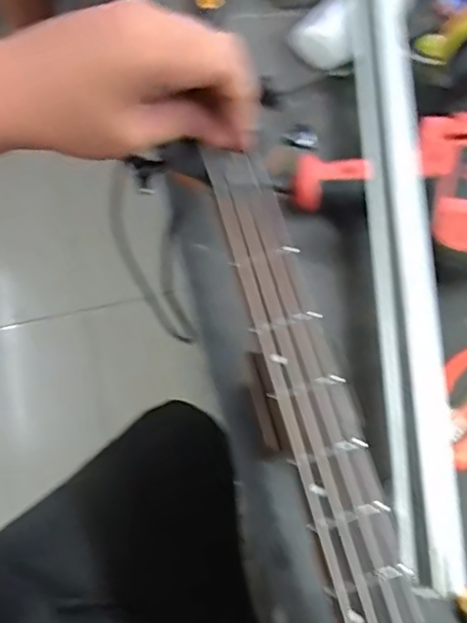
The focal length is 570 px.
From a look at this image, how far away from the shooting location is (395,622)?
296mm

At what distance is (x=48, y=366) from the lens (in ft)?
4.384

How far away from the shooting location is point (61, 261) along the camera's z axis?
126.3 cm

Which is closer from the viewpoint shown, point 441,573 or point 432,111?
point 441,573

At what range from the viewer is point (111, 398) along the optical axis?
1.363m

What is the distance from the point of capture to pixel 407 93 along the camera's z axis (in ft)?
1.649

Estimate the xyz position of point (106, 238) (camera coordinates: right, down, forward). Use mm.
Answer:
(-269, -144, 1243)

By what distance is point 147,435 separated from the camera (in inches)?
27.55

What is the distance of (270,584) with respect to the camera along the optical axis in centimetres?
39.5

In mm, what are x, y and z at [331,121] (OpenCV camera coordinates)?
(92, -172, 546)

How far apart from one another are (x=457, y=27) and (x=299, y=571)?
1.472 feet

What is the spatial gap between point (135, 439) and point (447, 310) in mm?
410

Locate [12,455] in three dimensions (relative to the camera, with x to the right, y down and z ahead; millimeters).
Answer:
(-507, 341, 1301)

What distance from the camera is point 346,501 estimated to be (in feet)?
1.048

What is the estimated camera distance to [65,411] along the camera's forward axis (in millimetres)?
1344

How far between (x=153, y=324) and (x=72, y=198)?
1.089 ft

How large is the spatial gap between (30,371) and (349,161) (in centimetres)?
104.7

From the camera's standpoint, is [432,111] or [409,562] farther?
[432,111]

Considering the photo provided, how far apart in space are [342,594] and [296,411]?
10.6 centimetres

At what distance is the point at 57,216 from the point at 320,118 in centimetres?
78.9
